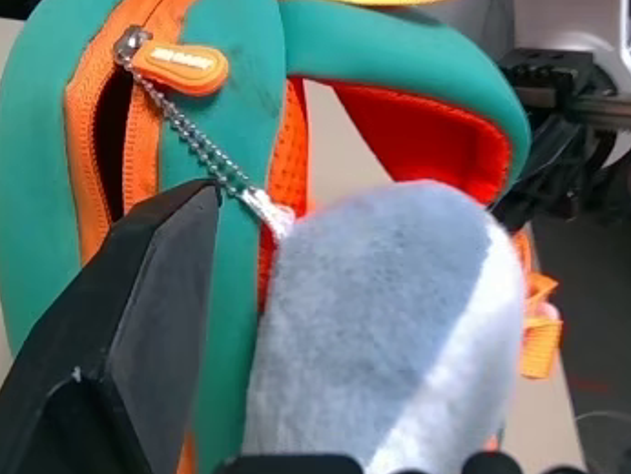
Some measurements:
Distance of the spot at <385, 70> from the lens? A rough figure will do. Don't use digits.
twenty centimetres
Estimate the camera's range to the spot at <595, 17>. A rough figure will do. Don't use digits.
twenty-eight centimetres
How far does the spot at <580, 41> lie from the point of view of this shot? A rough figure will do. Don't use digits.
thirty centimetres
